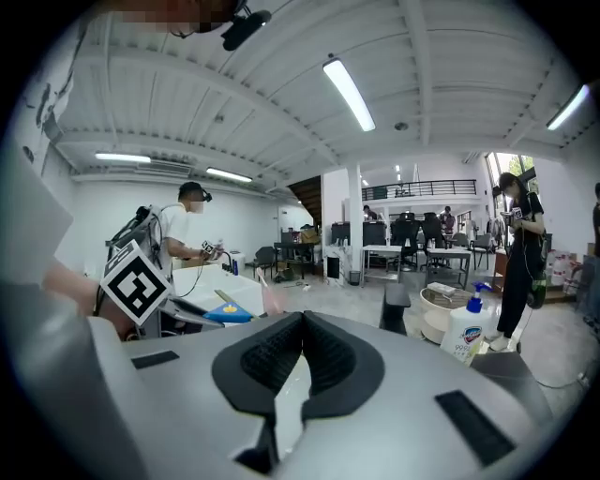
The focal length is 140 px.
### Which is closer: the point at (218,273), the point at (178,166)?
The point at (218,273).

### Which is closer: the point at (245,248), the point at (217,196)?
The point at (217,196).

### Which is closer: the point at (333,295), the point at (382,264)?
The point at (333,295).

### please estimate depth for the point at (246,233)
526 centimeters.

